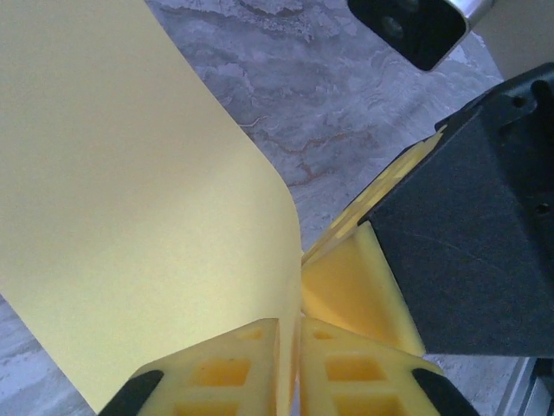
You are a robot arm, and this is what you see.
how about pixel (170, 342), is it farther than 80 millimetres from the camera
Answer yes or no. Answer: yes
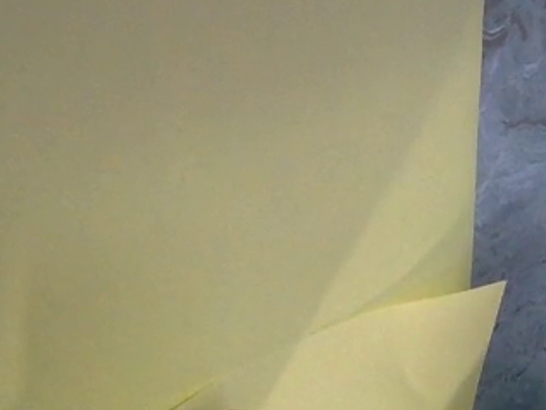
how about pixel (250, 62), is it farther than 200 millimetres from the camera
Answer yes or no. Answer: no
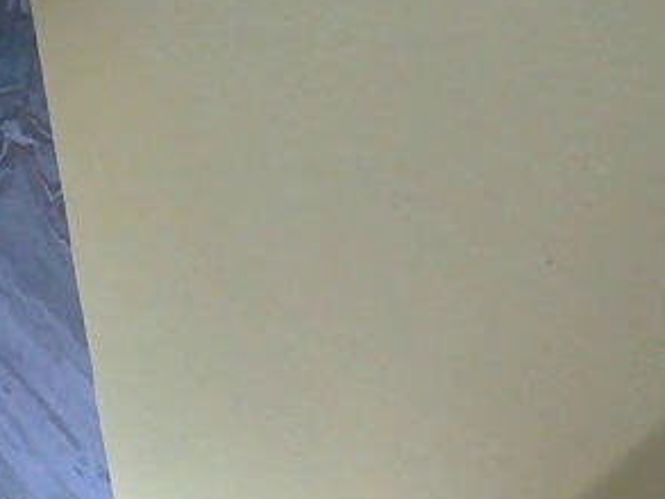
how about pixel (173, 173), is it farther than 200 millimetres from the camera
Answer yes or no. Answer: no
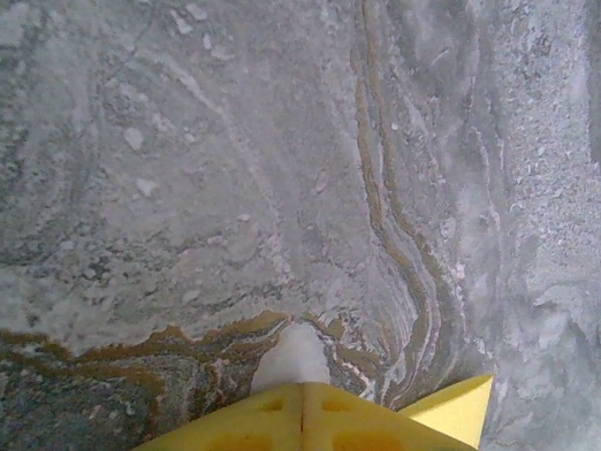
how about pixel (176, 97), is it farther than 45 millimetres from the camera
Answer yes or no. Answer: yes
